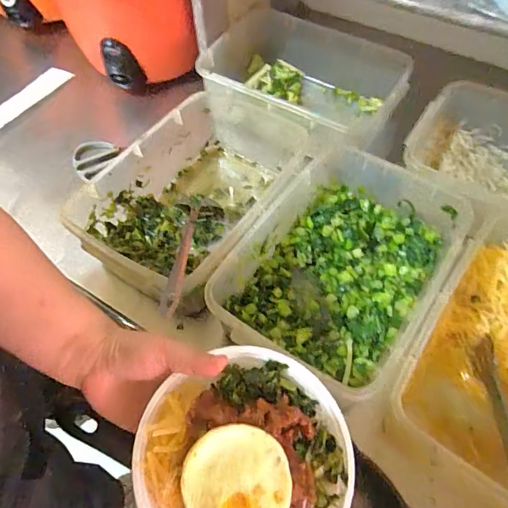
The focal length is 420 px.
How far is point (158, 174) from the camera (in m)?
0.540
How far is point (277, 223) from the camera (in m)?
0.475
